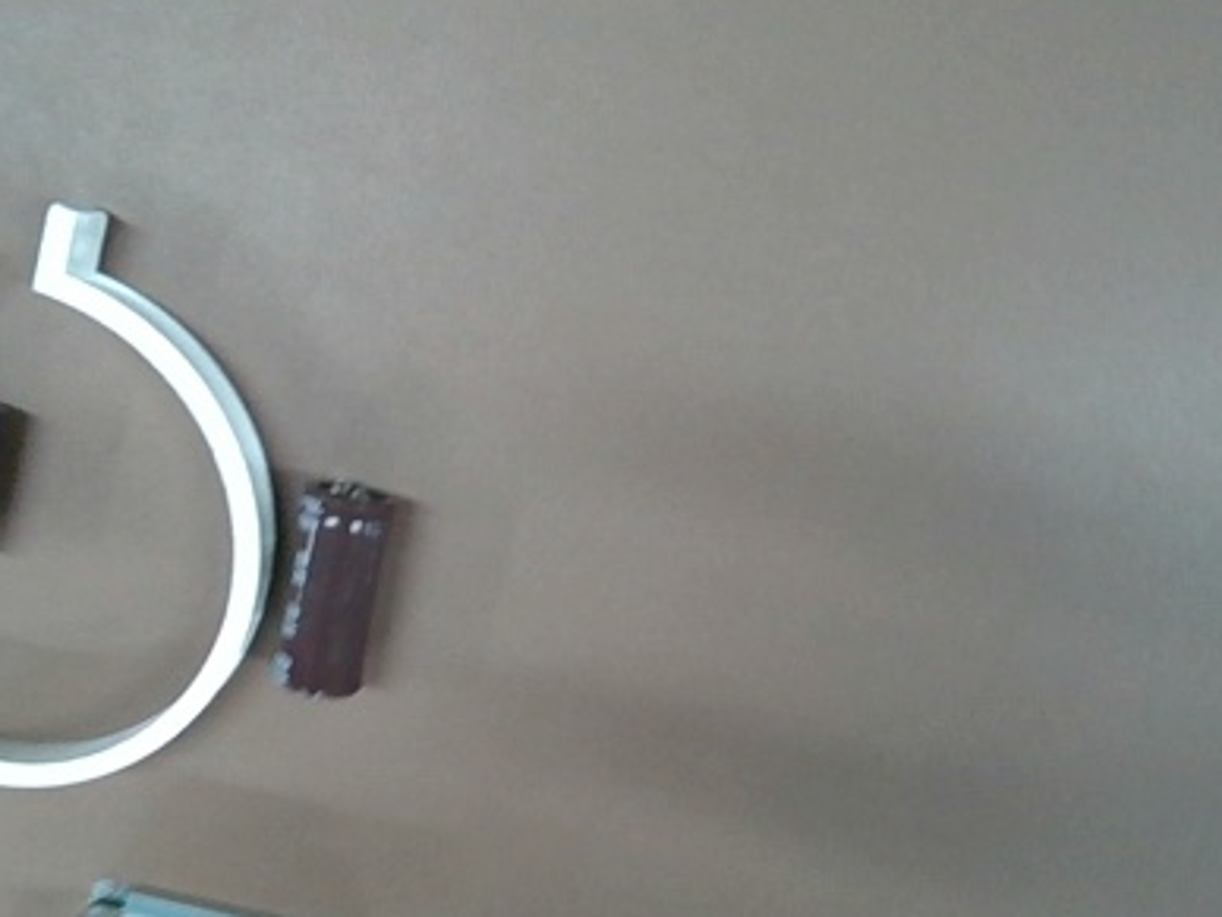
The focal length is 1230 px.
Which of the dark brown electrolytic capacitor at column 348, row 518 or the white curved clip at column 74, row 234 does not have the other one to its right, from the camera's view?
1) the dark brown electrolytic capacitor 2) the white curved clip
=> 1)
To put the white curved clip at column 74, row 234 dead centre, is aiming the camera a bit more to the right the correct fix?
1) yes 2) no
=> 2)
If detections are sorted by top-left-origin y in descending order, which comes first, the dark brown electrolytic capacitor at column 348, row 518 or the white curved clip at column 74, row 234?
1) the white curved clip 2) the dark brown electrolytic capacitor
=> 2)
